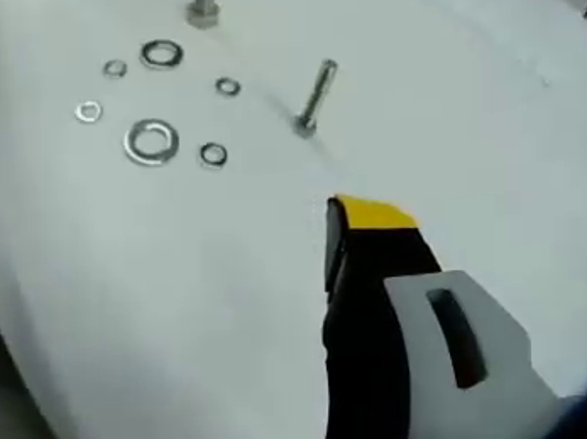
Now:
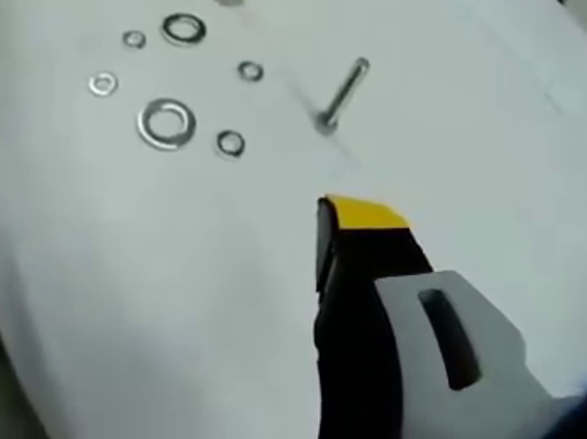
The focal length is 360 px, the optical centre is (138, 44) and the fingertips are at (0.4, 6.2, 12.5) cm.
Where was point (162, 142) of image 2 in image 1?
[148, 160]
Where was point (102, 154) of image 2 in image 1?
[91, 175]
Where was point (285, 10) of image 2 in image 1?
[258, 27]
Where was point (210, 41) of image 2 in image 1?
[187, 62]
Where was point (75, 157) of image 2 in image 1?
[66, 181]
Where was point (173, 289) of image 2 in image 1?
[167, 299]
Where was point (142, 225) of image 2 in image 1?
[134, 239]
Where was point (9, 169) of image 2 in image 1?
[4, 195]
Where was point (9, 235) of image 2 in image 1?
[9, 261]
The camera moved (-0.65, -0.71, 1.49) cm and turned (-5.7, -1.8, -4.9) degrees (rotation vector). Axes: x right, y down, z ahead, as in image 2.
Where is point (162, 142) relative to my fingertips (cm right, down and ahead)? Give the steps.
In image 1: (148, 160)
Lens distortion: too large to triangulate
Depth by eye ≈ 20.6 cm
Right of the camera ≈ 1.4 cm
Down from the camera ≈ 5.8 cm
From the fingertips = (right, down, depth) - fingertips = (1.4, 5.8, 20.6) - (0.4, 6.2, 12.5) = (1.0, -0.4, 8.1) cm
Would the fingertips close on that exact spot? no
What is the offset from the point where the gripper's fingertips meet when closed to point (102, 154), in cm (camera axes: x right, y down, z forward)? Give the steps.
In image 1: (91, 175)
Lens distortion: too large to triangulate
Depth by eye ≈ 20.0 cm
Right of the camera ≈ -2.1 cm
Down from the camera ≈ 6.4 cm
From the fingertips = (right, down, depth) - fingertips = (-2.1, 6.4, 20.0) - (0.4, 6.2, 12.5) = (-2.5, 0.2, 7.5) cm
Would the fingertips close on that exact spot? no
